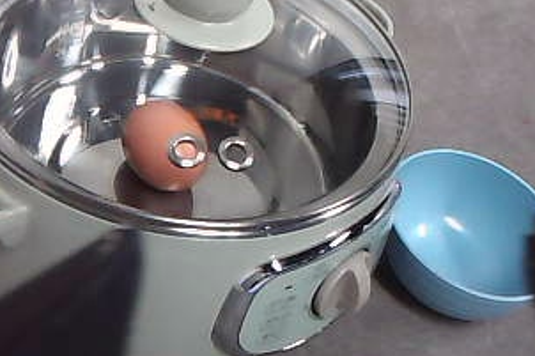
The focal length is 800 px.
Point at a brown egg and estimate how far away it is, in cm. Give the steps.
Location: (163, 146)
Endpoints: (165, 101), (165, 192)
Size in the image = 192 - 101 = 91 px
True size ≈ 5.2 cm
Distance from the camera = focal length × true size / size in the image = 800 × 5.2 / 91 = 45.7 cm
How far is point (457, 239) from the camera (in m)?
0.536
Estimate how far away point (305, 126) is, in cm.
51.7
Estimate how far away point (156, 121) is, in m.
0.458
